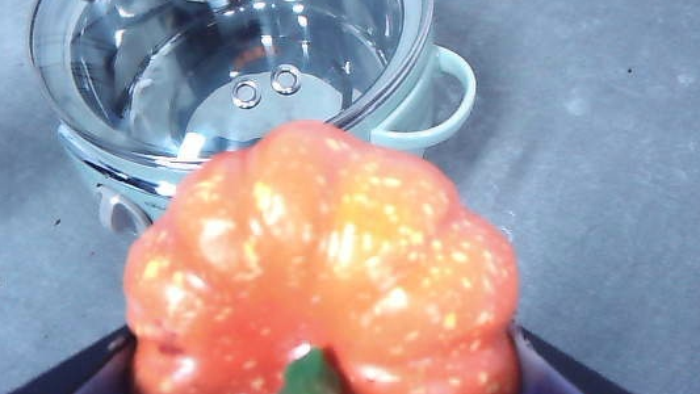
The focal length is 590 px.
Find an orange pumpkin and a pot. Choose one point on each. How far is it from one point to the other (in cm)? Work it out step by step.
Orange pumpkin: at (326, 290), depth ≈ 10.4 cm
Pot: at (426, 105), depth ≈ 35.2 cm
Difference in the image plane ≈ 10.2 cm
Depth difference = 35.2 - 10.4 = 24.8 cm
Distance = √(difference in the image plane² + depth difference²) = √(10.2² + 24.8²) = 26.8 cm
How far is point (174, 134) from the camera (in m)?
0.46
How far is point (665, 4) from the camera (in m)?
0.51
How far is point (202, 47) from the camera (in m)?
0.47
